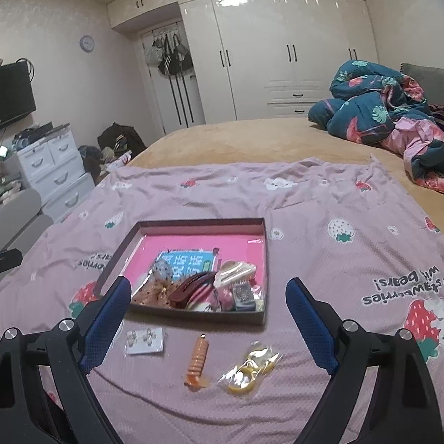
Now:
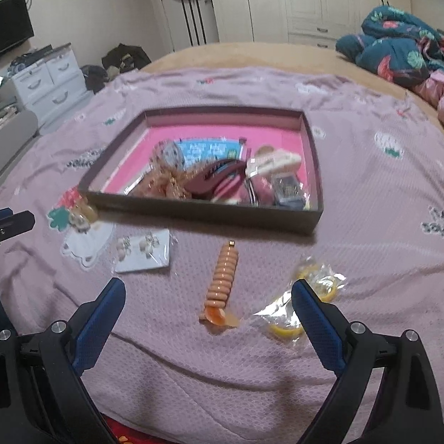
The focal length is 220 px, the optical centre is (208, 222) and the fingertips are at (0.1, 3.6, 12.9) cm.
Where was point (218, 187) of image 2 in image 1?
[193, 294]
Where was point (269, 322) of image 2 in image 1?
[228, 383]
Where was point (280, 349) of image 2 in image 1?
[235, 400]
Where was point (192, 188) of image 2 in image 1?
[174, 299]
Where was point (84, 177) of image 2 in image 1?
[97, 283]
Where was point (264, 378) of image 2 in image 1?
[227, 417]
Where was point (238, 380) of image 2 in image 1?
[210, 418]
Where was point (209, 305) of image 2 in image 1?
[189, 374]
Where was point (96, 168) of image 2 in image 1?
[105, 275]
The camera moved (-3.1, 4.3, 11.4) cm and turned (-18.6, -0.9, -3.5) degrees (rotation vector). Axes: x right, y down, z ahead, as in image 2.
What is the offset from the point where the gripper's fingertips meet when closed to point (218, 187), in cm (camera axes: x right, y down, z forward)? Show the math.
In image 1: (193, 294)
Lens distortion: too large to triangulate
Estimated depth ≈ 24.2 cm
Right of the camera = (x - centre x) × depth / focal length = (218 - 208) × 24.2 / 220 = 1.1 cm
Down from the camera = (y - centre y) × depth / focal length = (187 - 222) × 24.2 / 220 = -3.9 cm
From the fingertips = (right, down, depth) - fingertips = (1.1, -3.9, 24.2) - (0.1, 3.6, 12.9) = (1.0, -7.5, 11.3) cm
If I closed now, would that point be between the fingertips? no
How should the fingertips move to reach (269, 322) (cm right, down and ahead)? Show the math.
In image 1: (228, 383)
Lens distortion: too large to triangulate
Estimated depth ≈ 16.2 cm
Right of the camera ≈ 5.0 cm
Down from the camera ≈ 8.2 cm
From the fingertips = (right, down, depth) - fingertips = (5.0, 8.2, 16.2) - (0.1, 3.6, 12.9) = (4.9, 4.6, 3.3) cm
If I closed now, would that point be between the fingertips? no
